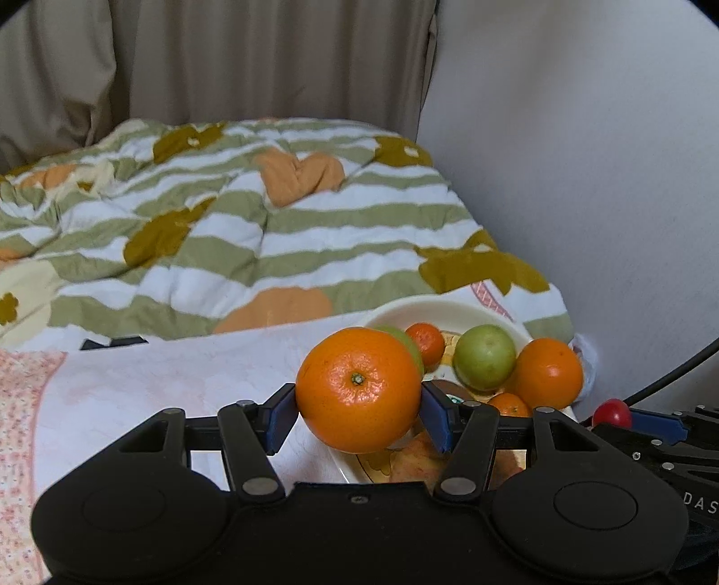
If you stretched a string from the striped quilt at pixel (270, 225) straight to the large orange at pixel (358, 389), how long would it be in cm?
=> 59.6
How wide is the large orange at pixel (358, 389), for grasping purposes in cm?
=> 5.3
Depth to the striped quilt at pixel (270, 225), please. Report lengths in cm.
=> 65.6
